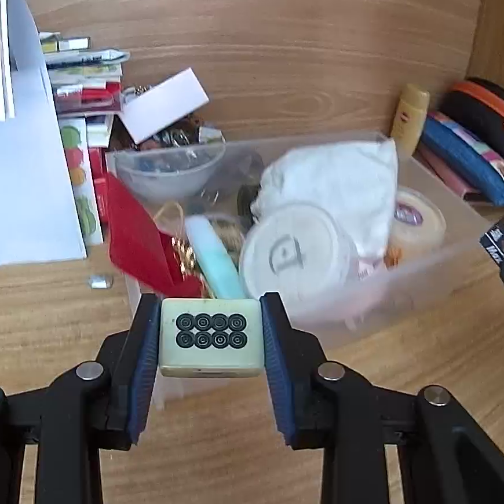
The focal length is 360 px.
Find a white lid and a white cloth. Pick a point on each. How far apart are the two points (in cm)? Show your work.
White lid: pixel (296, 254), depth ≈ 18.3 cm
White cloth: pixel (351, 178), depth ≈ 23.0 cm
Gap across the image ≈ 6.8 cm
Depth gap = 23.0 - 18.3 = 4.7 cm
Distance = √(gap across the image² + depth gap²) = √(6.8² + 4.7²) = 8.3 cm
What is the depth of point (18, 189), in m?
0.23
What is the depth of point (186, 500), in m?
0.14
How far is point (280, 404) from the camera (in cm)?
7.7
